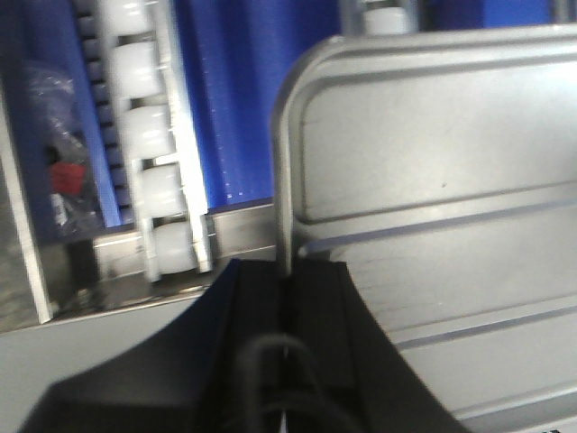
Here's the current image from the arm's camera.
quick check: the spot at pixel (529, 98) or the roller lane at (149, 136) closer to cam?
the spot at pixel (529, 98)

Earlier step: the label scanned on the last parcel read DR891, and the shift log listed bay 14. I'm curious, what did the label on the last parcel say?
DR891

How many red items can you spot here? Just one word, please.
One

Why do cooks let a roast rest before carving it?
So it keeps more of its juices

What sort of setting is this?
It looks like a storage rack or conveyor area with rollers and containers.

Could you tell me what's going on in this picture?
A dark gripper reaches in from the bottom, over the rim of a pale grey container that looks empty. To the left is a strip of white rollers against blue, and beyond it something red sits beside clear, crinkly plastic.

